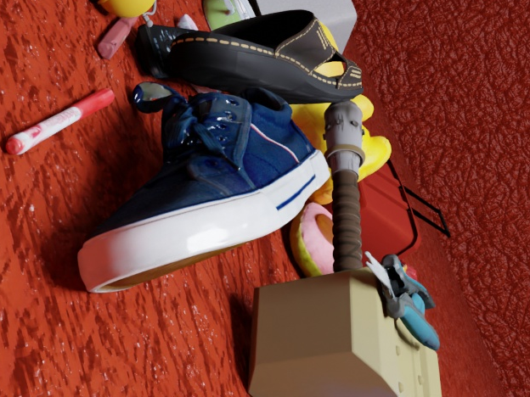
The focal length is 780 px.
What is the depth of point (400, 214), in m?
0.916
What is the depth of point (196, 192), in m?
0.453
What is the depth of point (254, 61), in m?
0.671
